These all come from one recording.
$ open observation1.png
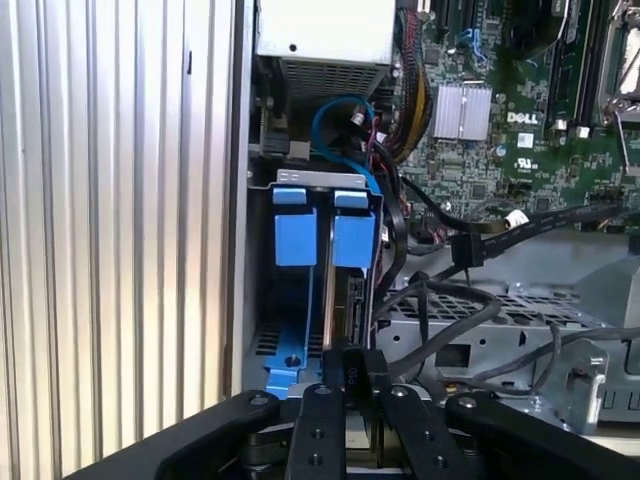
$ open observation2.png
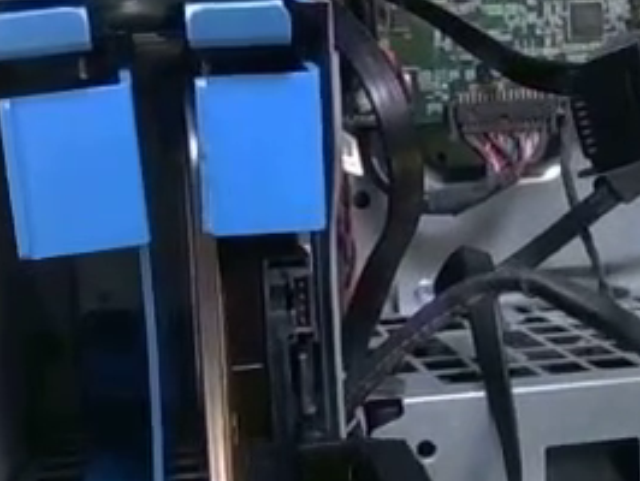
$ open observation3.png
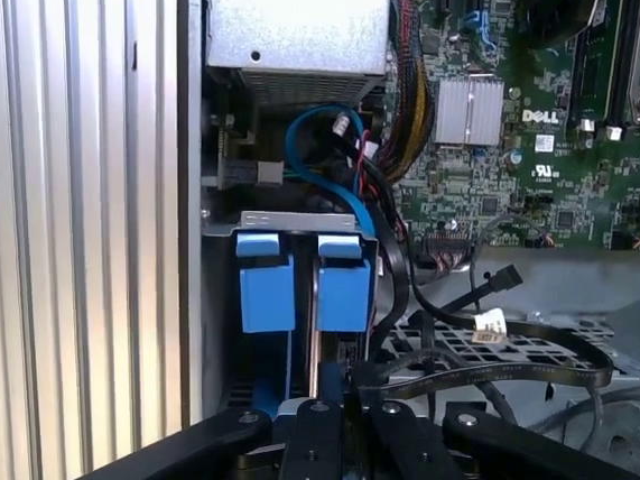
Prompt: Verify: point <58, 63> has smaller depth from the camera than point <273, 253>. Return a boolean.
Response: false

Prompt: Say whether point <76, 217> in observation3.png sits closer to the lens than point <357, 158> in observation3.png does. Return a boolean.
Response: false

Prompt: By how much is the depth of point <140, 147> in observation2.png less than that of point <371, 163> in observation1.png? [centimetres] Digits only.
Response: 9.2

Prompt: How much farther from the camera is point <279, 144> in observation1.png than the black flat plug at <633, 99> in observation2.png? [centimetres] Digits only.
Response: 9.2

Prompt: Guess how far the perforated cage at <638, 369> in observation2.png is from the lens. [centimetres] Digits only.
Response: 23.9

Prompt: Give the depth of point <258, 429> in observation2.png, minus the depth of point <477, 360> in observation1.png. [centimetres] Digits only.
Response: -11.1

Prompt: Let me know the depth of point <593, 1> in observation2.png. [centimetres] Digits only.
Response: 30.1

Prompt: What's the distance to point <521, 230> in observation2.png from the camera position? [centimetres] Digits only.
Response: 31.5

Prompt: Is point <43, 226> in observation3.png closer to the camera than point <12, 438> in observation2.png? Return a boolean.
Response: false

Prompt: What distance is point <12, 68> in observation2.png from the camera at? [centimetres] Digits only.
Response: 14.6

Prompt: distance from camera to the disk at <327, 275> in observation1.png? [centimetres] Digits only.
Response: 21.2

